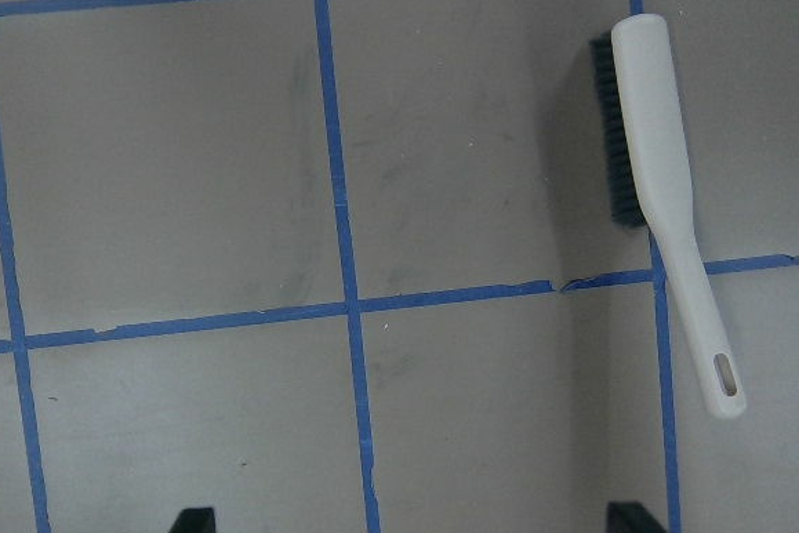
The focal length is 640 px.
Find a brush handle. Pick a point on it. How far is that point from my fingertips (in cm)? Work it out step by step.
Where the fingertips would meet: at (408, 524), depth ≈ 16.0 cm
Brush handle: at (640, 40), depth ≈ 42.8 cm
Forward = object depth - fingertip depth = 42.8 - 16.0 = 26.8 cm
Right of the fingertips ≈ 17.5 cm
Down from the fingertips ≈ -22.4 cm
Distance = √(forward² + right² + down²) = √(26.8² + 17.5² + (-22.4)²) = 39.1 cm
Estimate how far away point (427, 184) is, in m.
0.478
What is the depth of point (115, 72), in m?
0.458
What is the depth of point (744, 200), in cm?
49.5
